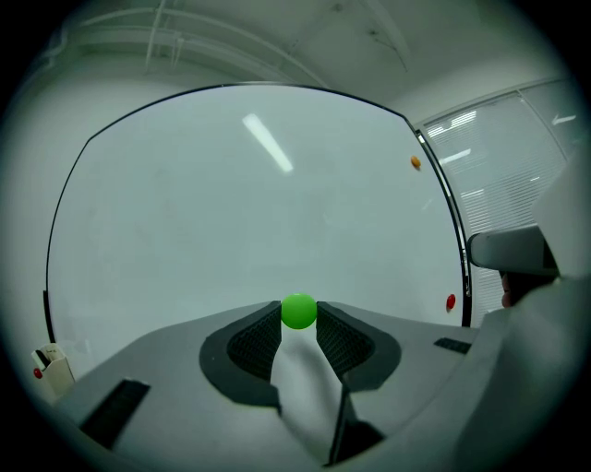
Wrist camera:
**How far do you reckon the green magnet at [298, 311] is from pixel [307, 207]?
A) 0.06 m B) 0.12 m C) 0.04 m**
B

**Need to know the nearer one: the green magnet at [298, 311] or pixel [314, 188].
A) the green magnet at [298, 311] B) pixel [314, 188]**
A

**Where along the depth axis is pixel [198, 147], counting from the camera?
A) 0.36 m B) 0.17 m**
B

**Estimate the true distance between pixel [196, 216] and pixel [314, 188].
A) 0.16 m B) 0.07 m**
A

**What is the distance between the camera and pixel [330, 357]?
A) 0.13 m B) 0.08 m C) 0.05 m**
B

**Is the separation between pixel [317, 313] and the camera under 0.06 m?
A) Yes B) No**
B

**So how far away from us is pixel [307, 207] in this picture?
A) 0.34 m B) 0.17 m**
B

